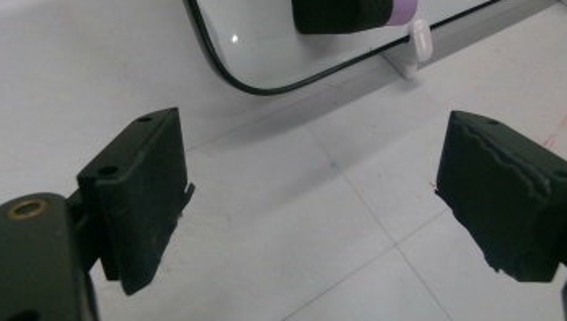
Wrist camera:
**Quick one: depth of the surface at (243, 204) in centimetres?**
16.6 cm

**Could you estimate how far the surface at (486, 305) is from the camera in centimetres?**
15.2 cm

**Which is the more faraway one, the surface at (5, 35) or the surface at (364, 246)?**
the surface at (5, 35)

**How far does the surface at (271, 149) lie from the point of view of this shot in centimetres?**
18.2 cm

**How far off is the surface at (103, 313) from the surface at (364, 246) in centimetres?**
11.1 cm

**What is the depth value of the surface at (103, 313) in centimetres?**
13.7 cm

